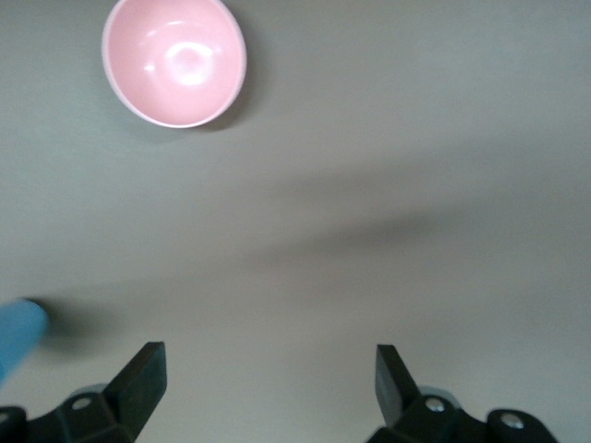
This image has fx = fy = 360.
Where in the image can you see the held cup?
held cup not found
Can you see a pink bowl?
yes
